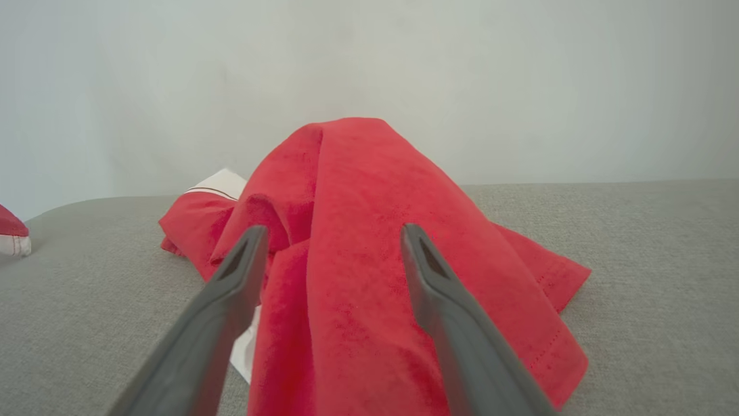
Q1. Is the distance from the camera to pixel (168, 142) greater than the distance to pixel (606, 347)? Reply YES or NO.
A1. YES.

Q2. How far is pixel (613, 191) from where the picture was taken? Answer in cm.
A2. 30.7 centimeters.

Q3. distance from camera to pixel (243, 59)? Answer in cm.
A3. 50.1 centimeters.

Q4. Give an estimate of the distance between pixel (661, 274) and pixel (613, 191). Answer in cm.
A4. 13.2 centimeters.

